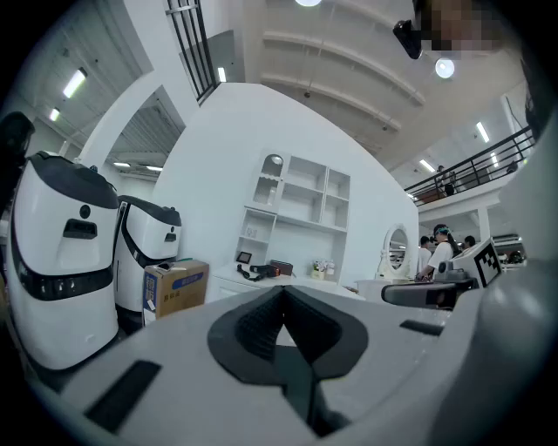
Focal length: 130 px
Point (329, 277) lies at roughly 1169 millimetres from the camera.
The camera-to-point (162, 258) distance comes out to 849 millimetres.
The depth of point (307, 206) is 1458 millimetres.
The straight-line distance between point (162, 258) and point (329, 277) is 1487 millimetres.
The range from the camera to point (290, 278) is 1040 millimetres.
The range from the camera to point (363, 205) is 1552 millimetres.
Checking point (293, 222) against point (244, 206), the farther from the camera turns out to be point (293, 222).
